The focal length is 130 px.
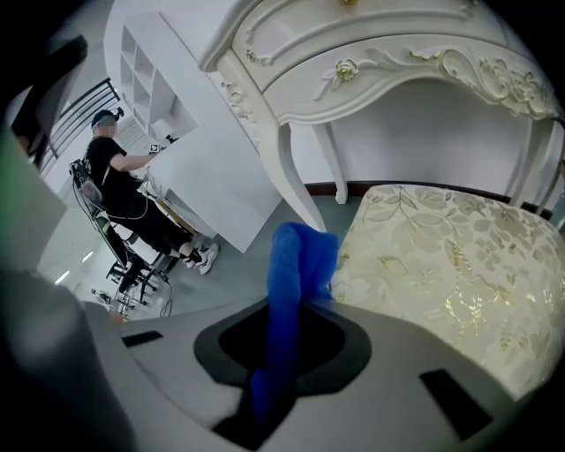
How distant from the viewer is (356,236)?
0.408ft

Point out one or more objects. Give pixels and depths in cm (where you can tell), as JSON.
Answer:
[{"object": "cloth", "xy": [296, 265], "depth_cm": 10.0}, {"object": "desk", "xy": [340, 78]}]

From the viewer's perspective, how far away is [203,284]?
0.916 metres

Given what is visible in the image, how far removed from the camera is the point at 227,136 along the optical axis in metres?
0.652

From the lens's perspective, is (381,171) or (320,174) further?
(320,174)

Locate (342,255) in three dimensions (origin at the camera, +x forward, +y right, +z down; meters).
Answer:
(0.121, 0.055, 0.025)

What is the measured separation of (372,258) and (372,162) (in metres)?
0.649

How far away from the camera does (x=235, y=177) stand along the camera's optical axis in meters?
0.749

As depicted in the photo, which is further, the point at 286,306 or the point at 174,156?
the point at 174,156

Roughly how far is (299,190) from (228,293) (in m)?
0.767

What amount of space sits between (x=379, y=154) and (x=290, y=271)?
0.680m

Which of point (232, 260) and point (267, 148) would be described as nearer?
point (267, 148)

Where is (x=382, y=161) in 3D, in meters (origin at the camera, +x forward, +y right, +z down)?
(0.495, 0.450, -0.316)

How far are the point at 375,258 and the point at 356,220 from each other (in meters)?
0.056

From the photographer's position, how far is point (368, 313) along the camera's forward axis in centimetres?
6.6

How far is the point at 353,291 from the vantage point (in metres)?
0.090

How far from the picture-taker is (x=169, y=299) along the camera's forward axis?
40.66 inches

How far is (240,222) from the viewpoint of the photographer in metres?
0.831
